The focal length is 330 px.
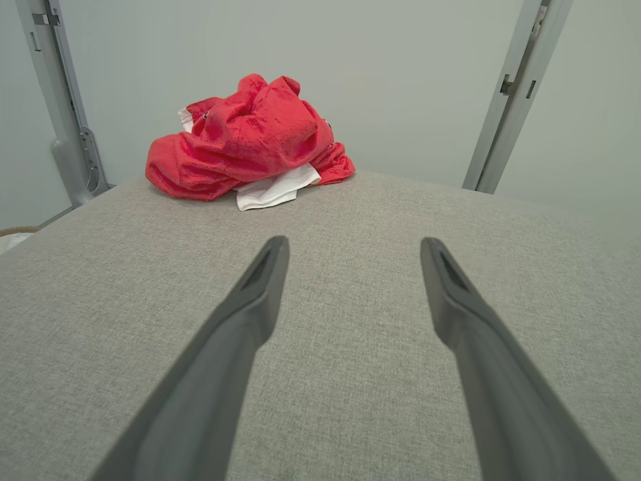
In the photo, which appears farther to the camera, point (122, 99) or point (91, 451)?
point (122, 99)

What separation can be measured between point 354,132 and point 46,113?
666mm

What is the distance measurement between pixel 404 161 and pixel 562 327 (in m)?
0.560

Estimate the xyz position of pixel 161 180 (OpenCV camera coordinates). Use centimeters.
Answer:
(-17.0, -6.5, 35.8)

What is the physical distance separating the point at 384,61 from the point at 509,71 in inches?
9.68

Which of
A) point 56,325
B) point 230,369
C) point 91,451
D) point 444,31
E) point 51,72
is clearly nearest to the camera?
point 230,369

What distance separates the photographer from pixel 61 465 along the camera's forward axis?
0.167 metres

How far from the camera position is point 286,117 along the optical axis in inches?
13.15

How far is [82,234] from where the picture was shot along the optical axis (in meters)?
0.307

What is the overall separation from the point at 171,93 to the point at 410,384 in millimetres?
821

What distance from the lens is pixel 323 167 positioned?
423 millimetres

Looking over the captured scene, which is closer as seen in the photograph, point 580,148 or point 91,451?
point 91,451

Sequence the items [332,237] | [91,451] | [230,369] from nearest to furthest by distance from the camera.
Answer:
[230,369], [91,451], [332,237]

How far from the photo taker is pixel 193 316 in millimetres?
235

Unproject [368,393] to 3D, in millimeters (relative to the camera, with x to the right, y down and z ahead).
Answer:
(29, 93, 198)

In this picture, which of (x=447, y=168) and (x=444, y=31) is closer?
(x=444, y=31)

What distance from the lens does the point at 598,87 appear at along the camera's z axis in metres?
0.570

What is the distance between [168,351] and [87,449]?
6.1 cm

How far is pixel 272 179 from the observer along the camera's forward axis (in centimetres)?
38.0

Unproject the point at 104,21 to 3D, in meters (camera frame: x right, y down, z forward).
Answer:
(-0.477, -0.483, 0.710)

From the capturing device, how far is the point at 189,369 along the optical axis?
65mm

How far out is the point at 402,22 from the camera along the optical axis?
1.942 ft

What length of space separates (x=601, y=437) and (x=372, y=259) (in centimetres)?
19.3
